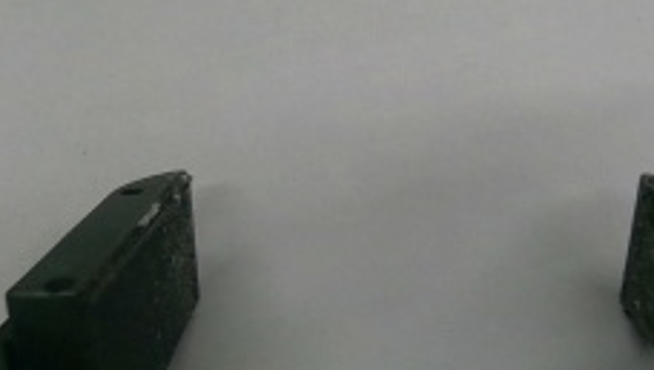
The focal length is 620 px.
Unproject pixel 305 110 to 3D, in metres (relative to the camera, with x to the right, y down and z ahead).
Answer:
(-0.004, -0.015, 0.129)

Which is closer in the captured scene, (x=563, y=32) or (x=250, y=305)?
(x=250, y=305)

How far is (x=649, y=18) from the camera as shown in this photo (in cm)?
13.7

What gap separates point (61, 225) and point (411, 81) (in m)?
0.075

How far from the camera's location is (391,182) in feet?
0.395

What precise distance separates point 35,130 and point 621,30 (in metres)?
0.127

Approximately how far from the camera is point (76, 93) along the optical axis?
5.26 inches

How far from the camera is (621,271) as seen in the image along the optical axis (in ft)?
0.363

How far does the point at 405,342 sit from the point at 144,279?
0.049 metres

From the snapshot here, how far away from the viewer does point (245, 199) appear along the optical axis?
0.120 meters

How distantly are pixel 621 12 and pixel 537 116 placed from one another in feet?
0.119

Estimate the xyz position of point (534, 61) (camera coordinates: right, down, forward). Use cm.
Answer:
(4.5, -2.7, 13.2)

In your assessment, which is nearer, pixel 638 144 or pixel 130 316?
pixel 130 316

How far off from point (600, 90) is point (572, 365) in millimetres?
58

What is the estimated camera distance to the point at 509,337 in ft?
0.348

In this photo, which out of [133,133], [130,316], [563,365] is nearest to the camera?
[130,316]

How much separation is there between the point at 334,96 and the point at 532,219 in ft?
0.154

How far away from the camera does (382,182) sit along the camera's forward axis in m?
0.120

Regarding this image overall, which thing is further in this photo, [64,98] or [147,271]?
[64,98]

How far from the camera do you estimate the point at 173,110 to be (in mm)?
130

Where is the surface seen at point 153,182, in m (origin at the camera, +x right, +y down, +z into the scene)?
(-0.026, 0.000, 0.093)

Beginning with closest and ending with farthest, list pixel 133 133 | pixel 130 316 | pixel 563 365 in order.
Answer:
pixel 130 316 < pixel 563 365 < pixel 133 133

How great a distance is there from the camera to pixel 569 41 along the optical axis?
134 mm
